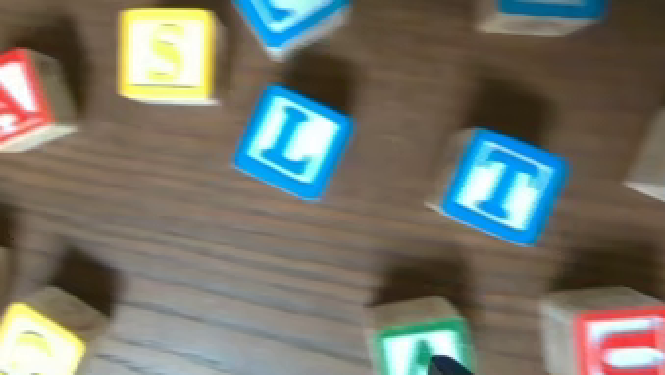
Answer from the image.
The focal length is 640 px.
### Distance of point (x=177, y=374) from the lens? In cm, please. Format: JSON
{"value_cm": 24.3}

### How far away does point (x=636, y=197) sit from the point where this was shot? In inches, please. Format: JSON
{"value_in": 9.6}

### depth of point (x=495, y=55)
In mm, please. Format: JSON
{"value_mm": 240}

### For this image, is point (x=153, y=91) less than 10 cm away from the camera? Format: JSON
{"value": false}

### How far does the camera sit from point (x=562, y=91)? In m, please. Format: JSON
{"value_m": 0.241}

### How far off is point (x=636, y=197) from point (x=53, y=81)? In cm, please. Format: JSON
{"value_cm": 21.4}

